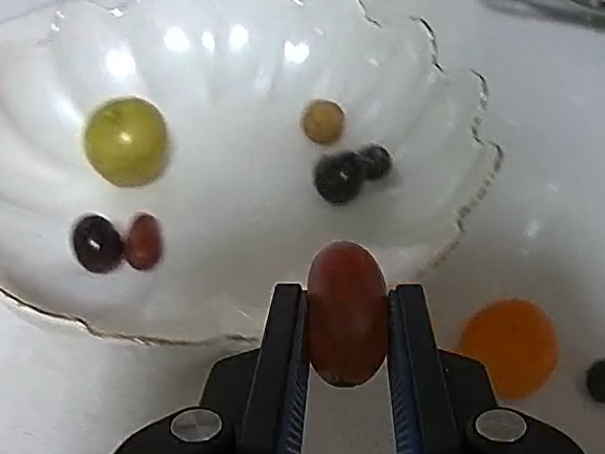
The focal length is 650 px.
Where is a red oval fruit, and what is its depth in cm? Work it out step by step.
Location: (345, 280)
Edge pixels: (347, 242), (347, 386)
Size in the image = 386 - 242 = 144 px
Real size ≈ 2.9 cm
Depth = focal length * real size / size in the image = 650 * 2.9 / 144 = 13.1 cm
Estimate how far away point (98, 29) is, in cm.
39.0
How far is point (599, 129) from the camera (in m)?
0.44
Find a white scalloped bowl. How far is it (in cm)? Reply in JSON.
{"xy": [234, 62], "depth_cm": 42.2}
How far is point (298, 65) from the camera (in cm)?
41.9
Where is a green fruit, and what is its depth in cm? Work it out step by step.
Location: (129, 128)
Edge pixels: (125, 97), (125, 186)
Size in the image = 186 - 97 = 89 px
Real size ≈ 4.8 cm
Depth = focal length * real size / size in the image = 650 * 4.8 / 89 = 35.1 cm
